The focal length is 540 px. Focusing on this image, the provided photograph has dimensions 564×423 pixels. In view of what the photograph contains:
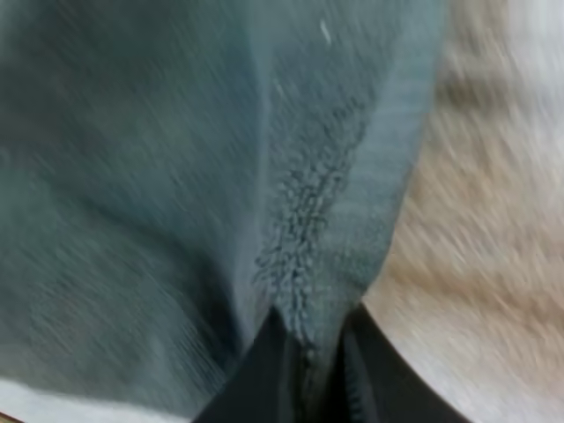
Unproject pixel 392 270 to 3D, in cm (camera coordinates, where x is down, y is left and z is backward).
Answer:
(2.2, -4.5, -23.1)

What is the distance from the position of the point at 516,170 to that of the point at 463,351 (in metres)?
0.075

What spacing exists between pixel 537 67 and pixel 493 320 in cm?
9.9

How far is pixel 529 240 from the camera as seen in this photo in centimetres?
20.9

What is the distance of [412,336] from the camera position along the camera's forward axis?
0.228 m

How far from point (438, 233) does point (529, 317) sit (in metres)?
0.047

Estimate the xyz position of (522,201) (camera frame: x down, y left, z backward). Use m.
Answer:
(-0.007, -0.090, -0.209)

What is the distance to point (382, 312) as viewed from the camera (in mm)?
233

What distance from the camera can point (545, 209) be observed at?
8.11 inches

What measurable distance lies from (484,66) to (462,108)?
18 millimetres

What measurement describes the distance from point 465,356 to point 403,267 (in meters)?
0.043

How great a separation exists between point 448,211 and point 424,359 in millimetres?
62

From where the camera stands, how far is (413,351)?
22.8cm

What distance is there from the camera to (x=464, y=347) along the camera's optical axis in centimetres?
22.0

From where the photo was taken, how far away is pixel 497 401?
8.47 inches

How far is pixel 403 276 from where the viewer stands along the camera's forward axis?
9.01 inches

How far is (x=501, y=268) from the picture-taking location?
0.213 m

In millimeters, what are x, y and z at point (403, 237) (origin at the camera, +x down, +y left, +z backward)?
(8, -49, -228)
